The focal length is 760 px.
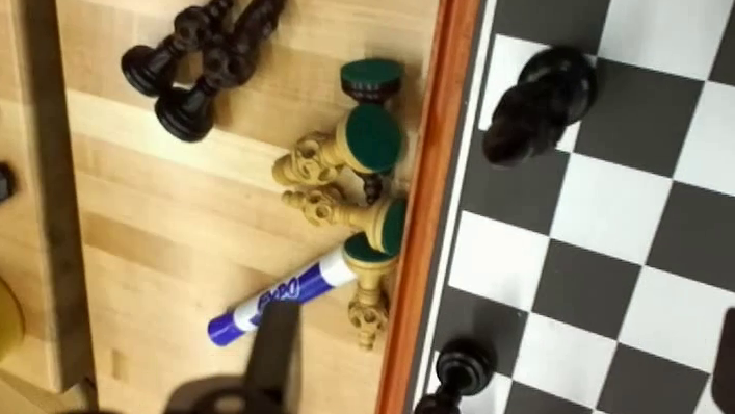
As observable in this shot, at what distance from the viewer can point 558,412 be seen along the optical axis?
1.176 ft

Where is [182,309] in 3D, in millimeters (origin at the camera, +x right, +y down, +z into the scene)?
(-116, 64, 474)

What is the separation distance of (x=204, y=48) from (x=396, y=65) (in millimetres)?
94

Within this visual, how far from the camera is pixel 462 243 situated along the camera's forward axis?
347 millimetres

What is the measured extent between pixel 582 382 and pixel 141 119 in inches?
10.69

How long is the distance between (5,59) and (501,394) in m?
0.341

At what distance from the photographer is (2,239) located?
518 mm

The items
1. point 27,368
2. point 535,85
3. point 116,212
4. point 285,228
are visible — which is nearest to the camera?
point 535,85

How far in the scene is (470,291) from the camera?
35.5 centimetres

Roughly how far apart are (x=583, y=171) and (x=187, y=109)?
0.639ft

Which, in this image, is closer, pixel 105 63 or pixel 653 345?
pixel 653 345

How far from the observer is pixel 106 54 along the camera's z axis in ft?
1.383

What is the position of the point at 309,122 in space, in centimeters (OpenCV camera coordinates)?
(-2.9, -4.2, 38.0)

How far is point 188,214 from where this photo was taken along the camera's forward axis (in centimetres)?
44.1

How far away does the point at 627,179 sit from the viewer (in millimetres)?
302

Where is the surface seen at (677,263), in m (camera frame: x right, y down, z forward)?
(0.125, 0.023, 0.306)

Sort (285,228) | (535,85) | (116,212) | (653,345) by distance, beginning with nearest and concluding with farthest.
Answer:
(535,85) < (653,345) < (285,228) < (116,212)

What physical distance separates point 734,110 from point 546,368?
14.3 centimetres

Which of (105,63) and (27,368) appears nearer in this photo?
(105,63)

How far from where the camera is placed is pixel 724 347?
0.513 ft

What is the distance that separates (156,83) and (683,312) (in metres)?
0.271

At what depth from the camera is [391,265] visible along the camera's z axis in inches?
14.55
